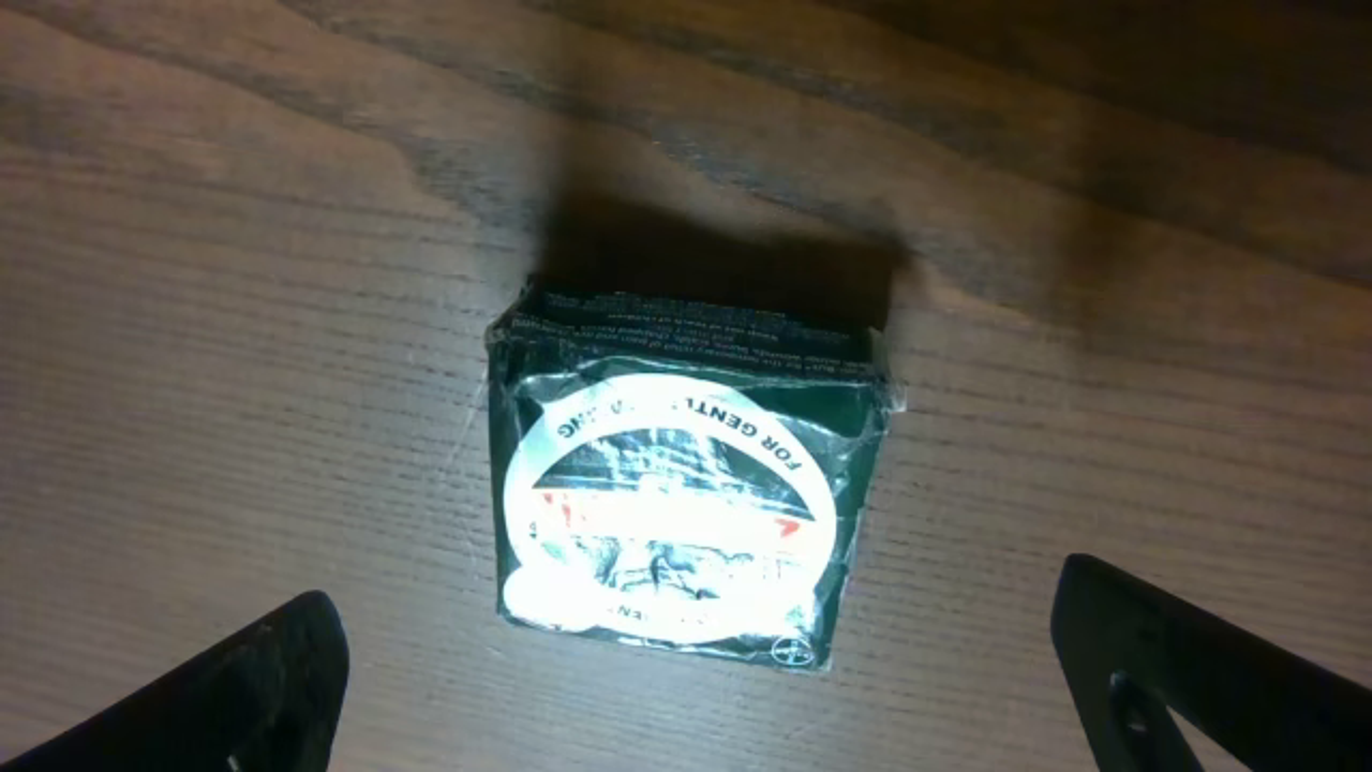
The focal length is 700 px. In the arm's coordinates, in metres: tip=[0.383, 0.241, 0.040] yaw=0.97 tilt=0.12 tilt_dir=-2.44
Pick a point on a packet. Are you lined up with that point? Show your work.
Packet: at (693, 414)
Where the gripper would land: (696, 538)
Offset right in the image ≈ 0.000 m
Offset up in the image ≈ 0.023 m
Image right, in the arm's axes = (cos(yaw), sin(yaw)) = (cos(0.97), sin(0.97)) = (0.565, 0.825)
Image up, in the arm's axes = (-sin(yaw), cos(yaw)) = (-0.825, 0.565)
Move = offset right × image right + offset up × image up = 0.000 × (0.565, 0.825) + 0.023 × (-0.825, 0.565) = (-0.019, 0.013) m
New position = tip + move = (0.383, 0.241) + (-0.019, 0.013) = (0.364, 0.254) m
Distance to move = √((-0.019)² + 0.013²) = 0.023 m
Lined up (within 0.02 m)? 0.023 ≥ 0.02, so no
